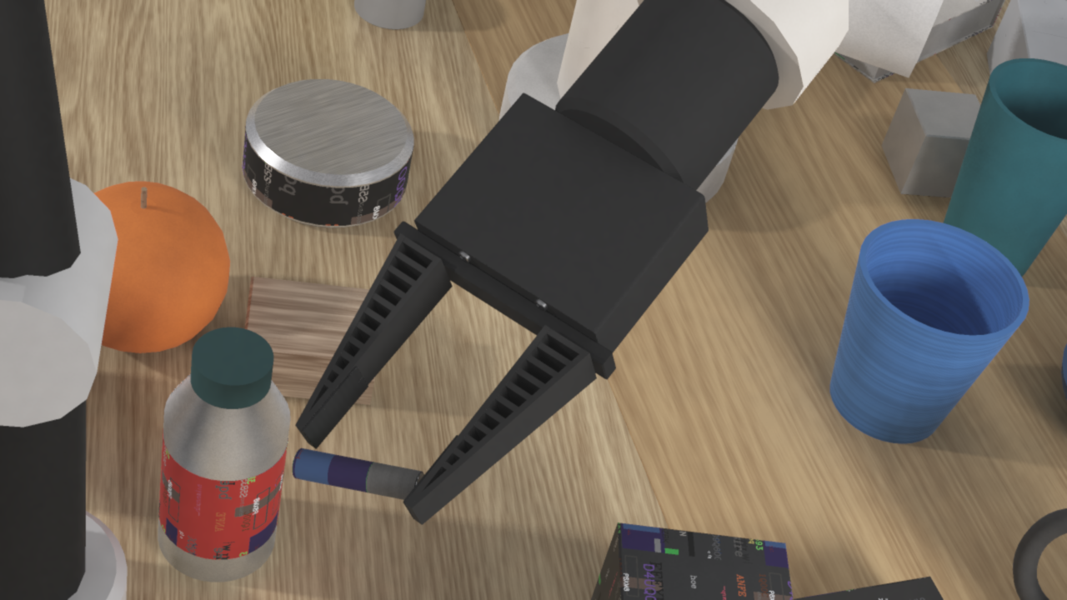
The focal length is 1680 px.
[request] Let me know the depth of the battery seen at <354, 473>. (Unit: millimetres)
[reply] 559
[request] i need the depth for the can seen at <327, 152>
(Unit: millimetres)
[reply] 831
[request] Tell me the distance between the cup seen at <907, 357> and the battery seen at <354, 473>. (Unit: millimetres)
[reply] 305
